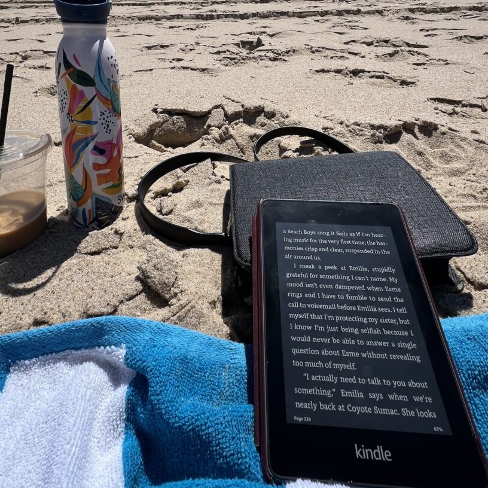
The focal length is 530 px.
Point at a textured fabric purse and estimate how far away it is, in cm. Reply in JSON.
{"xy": [326, 187], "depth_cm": 53.5}
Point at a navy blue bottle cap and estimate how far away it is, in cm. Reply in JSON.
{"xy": [82, 4], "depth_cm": 47.7}
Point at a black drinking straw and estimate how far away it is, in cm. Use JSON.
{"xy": [1, 133], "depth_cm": 50.4}
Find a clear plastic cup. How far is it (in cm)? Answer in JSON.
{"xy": [12, 187], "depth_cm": 53.6}
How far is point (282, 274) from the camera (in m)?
0.394
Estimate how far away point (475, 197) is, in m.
0.622
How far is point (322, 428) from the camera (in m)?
0.324
